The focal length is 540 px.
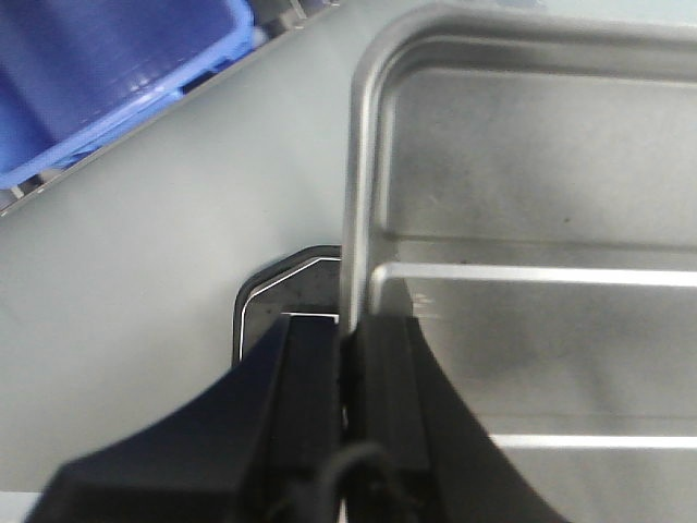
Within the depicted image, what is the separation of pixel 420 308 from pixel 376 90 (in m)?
0.06

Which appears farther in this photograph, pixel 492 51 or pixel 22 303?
pixel 22 303

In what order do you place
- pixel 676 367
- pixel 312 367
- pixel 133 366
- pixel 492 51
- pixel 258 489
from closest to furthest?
pixel 258 489 → pixel 312 367 → pixel 492 51 → pixel 676 367 → pixel 133 366

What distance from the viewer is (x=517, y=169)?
13.1 centimetres

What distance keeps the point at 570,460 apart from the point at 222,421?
0.439ft

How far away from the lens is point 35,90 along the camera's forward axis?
780mm

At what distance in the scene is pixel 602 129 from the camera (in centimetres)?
12.9

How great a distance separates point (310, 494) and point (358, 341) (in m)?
0.04

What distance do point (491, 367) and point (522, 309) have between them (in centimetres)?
2.1

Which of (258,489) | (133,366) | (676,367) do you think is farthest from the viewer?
(133,366)

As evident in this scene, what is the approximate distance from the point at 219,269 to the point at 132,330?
180mm

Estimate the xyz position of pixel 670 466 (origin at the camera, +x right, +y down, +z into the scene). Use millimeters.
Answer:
(104, 72, 169)

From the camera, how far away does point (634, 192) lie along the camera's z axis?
0.13 meters

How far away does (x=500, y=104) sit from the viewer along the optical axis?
0.413 feet

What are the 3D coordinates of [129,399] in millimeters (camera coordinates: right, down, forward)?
(-359, 282, 938)

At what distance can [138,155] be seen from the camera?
92.2 centimetres

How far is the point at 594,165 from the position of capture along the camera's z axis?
132 mm

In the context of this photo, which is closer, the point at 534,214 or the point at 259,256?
the point at 534,214

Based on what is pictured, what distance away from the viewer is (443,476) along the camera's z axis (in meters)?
0.07

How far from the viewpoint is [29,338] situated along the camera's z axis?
92.7cm

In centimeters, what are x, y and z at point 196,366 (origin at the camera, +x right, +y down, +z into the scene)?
(-24.4, 22.6, 93.9)

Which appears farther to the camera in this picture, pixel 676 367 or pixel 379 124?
pixel 676 367

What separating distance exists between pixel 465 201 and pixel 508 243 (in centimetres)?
1.6
